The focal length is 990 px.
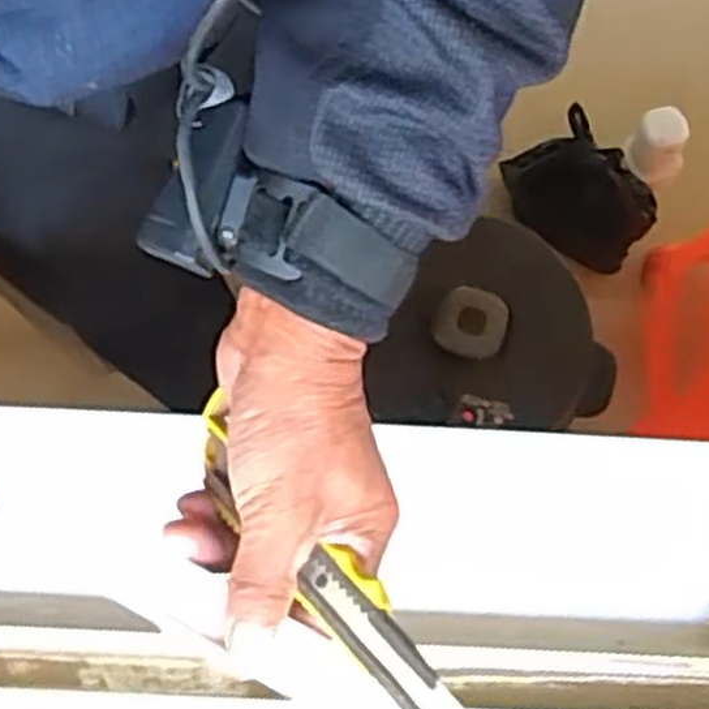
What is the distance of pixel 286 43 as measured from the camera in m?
0.343

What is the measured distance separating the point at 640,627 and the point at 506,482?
0.338ft

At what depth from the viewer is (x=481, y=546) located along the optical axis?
54.7 centimetres

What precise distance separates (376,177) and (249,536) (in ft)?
0.464

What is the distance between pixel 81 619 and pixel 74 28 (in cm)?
29.4

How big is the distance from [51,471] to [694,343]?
853 millimetres

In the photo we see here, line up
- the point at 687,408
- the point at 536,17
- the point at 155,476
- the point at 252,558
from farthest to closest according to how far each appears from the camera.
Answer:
the point at 687,408, the point at 155,476, the point at 252,558, the point at 536,17

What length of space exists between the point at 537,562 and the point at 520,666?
0.179ft

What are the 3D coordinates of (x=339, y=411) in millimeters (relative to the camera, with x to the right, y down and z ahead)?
(-5, 21, 373)

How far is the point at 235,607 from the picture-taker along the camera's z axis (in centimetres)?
38.5

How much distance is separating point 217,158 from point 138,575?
0.242 meters

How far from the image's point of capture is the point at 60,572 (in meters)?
0.527

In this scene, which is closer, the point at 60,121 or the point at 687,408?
the point at 60,121

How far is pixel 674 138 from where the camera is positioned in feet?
3.931

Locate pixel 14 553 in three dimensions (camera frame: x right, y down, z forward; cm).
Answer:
(-17.6, 10.2, 52.7)

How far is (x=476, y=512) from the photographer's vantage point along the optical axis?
0.551 metres

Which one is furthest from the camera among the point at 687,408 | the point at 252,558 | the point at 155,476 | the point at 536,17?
the point at 687,408

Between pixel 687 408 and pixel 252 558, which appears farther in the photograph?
pixel 687 408

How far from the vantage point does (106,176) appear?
0.679 m

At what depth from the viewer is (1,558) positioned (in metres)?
0.527

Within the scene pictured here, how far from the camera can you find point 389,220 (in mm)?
345

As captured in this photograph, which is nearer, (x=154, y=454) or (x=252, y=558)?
(x=252, y=558)

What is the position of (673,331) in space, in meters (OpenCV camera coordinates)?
(0.400, -0.030, 1.231)
